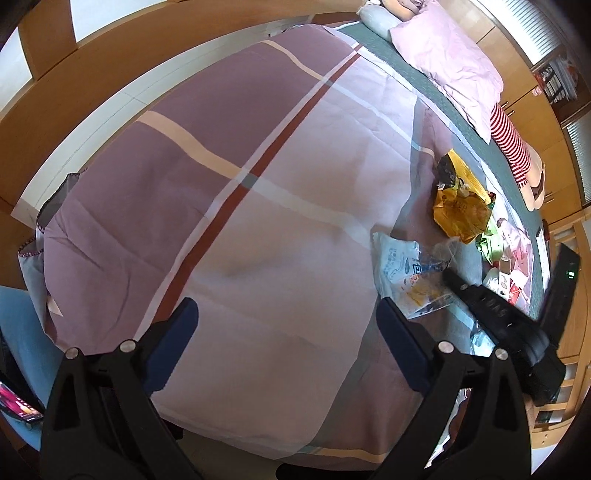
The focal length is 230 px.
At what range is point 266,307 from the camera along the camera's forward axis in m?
0.156

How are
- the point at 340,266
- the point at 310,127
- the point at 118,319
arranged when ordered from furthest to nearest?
the point at 310,127
the point at 340,266
the point at 118,319

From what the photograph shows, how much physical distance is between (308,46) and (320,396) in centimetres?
45.0

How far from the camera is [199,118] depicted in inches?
6.71

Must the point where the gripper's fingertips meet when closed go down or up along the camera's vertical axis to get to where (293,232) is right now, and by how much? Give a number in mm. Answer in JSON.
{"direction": "up", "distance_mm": 39}

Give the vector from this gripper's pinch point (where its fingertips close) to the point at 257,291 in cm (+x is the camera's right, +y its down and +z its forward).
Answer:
(-2.0, 0.3, 2.7)

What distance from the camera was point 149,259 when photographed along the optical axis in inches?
5.40

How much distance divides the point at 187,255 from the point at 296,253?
81 millimetres

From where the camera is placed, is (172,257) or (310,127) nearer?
(172,257)

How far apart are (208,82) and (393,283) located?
10.46 inches

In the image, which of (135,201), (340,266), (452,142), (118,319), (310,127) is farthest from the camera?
(452,142)

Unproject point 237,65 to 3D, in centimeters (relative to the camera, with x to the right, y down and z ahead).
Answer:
(-5.5, -19.5, 19.9)

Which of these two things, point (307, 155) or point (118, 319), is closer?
point (118, 319)

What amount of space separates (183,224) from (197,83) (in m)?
0.144

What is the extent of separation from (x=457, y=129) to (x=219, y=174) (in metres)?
0.564

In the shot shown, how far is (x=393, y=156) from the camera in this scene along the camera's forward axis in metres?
0.251

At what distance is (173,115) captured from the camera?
15.7 cm

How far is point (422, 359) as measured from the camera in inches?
2.44

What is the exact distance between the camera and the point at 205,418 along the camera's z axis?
11.8 centimetres

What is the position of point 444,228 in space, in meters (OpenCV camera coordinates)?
(0.200, -0.012, 0.236)

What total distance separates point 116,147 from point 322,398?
258 mm

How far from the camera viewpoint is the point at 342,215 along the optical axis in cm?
19.8

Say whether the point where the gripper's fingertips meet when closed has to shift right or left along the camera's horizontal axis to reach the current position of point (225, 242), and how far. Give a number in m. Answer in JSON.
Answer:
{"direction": "left", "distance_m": 0.043}

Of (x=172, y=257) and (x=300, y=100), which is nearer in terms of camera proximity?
(x=172, y=257)

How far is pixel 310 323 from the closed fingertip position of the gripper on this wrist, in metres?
0.048

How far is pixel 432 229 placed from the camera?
24.1cm

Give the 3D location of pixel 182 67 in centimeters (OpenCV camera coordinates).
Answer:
(-40.1, -66.1, 62.8)
